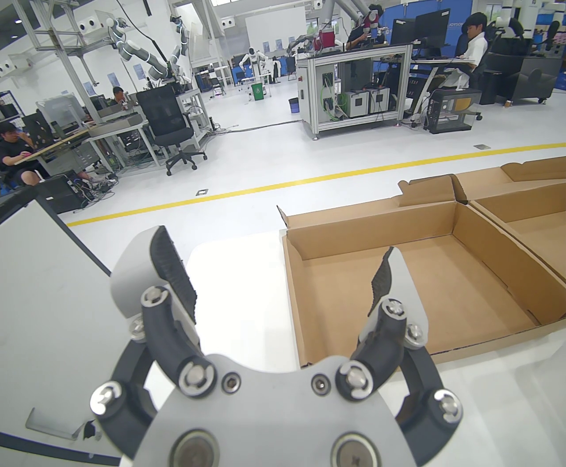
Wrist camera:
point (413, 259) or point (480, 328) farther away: point (413, 259)
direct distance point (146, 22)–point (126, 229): 14 ft
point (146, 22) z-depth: 12 ft
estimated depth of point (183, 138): 9 ft
